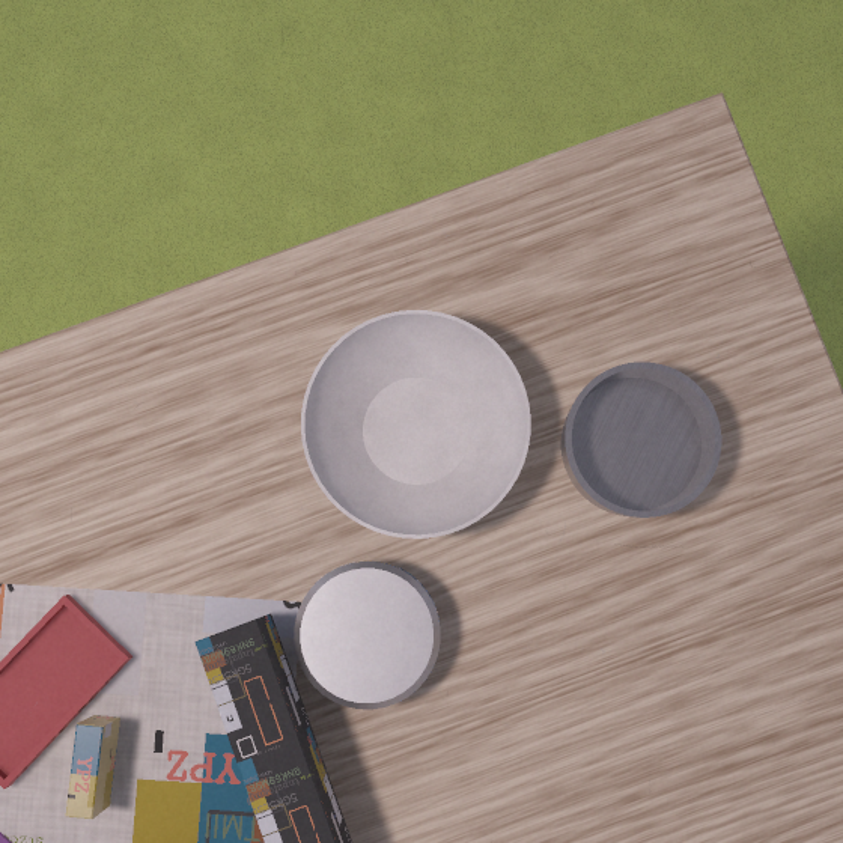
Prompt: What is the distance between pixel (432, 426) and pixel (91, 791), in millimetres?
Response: 288 millimetres

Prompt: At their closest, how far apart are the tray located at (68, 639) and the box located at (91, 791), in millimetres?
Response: 7 millimetres

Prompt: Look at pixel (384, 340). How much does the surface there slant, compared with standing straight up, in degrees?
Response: 34°

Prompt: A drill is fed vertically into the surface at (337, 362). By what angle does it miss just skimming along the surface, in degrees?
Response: 26°

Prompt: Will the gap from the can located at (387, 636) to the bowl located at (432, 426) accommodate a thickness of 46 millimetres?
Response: no

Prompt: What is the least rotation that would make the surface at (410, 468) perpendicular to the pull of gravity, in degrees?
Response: 0°

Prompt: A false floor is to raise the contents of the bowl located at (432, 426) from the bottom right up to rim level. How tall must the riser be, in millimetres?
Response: 45 millimetres

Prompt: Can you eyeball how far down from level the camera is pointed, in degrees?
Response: 84°

